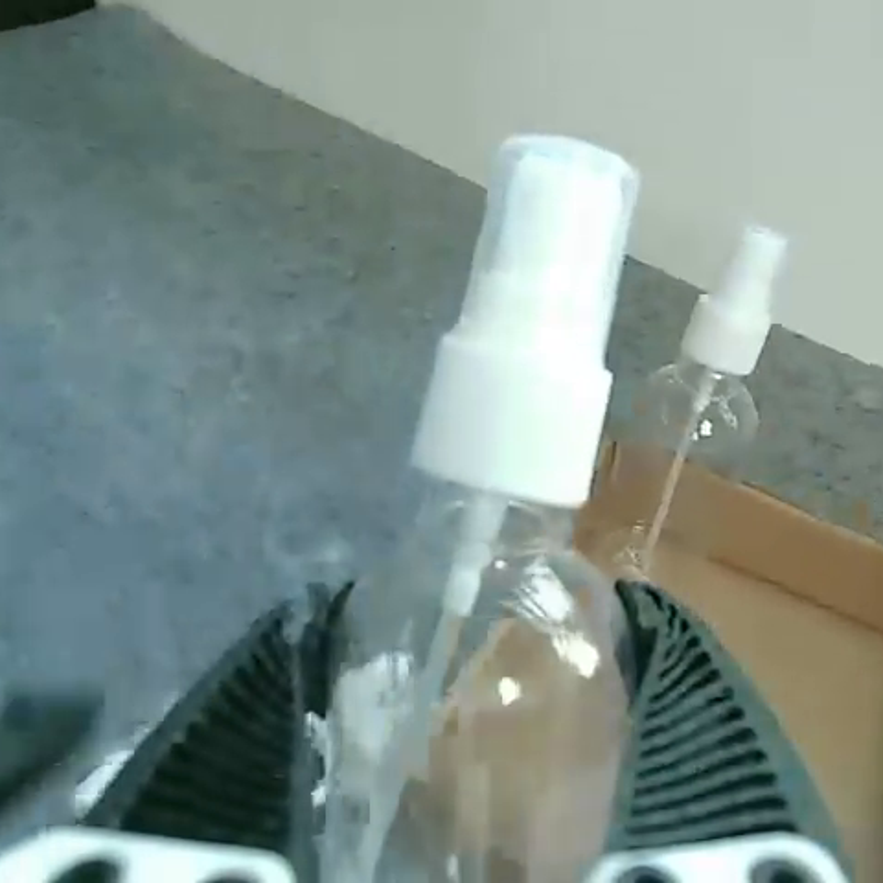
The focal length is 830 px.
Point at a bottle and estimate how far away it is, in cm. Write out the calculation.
Position in the image: (694, 412)
Edge pixels: (645, 381), (757, 429)
Span in pixels = sqrt((757 - 645)^2 + (429 - 381)^2) = 122 px
True span ≈ 3.9 cm
Depth = focal length * true span / span in pixels = 830 * 3.9 / 122 = 26.5 cm
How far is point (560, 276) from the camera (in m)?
0.103
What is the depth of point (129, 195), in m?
0.458
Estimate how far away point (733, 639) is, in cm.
30.2
